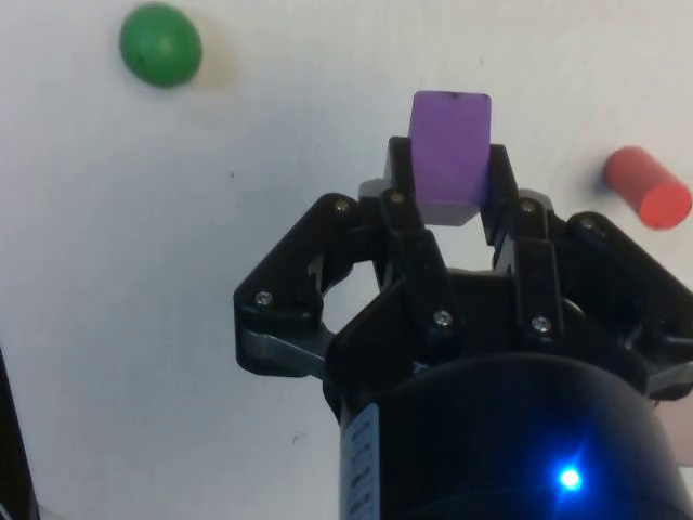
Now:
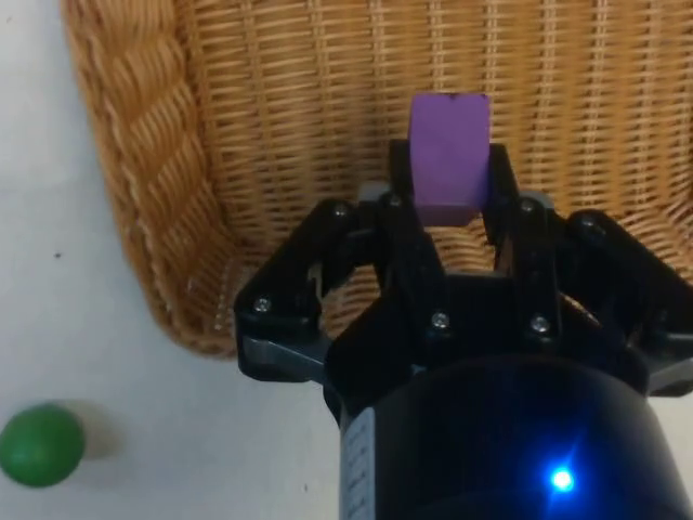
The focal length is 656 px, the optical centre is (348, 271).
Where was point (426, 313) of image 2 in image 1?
moved
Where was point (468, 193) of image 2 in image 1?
moved
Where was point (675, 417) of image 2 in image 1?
out of view
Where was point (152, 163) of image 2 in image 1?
out of view
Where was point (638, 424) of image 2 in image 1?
on the gripper
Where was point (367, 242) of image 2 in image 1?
moved
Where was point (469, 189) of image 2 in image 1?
moved
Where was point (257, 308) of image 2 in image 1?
moved
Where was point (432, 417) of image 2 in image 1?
on the gripper
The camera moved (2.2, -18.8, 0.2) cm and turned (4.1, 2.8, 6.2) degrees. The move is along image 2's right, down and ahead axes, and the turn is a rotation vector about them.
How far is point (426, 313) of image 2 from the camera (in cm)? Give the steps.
Same point in image 1: it moved, so can't triangulate
Depth ≈ 13.9 cm
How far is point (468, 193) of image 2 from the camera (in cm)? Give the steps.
Same point in image 1: it moved, so can't triangulate
Depth ≈ 20.2 cm
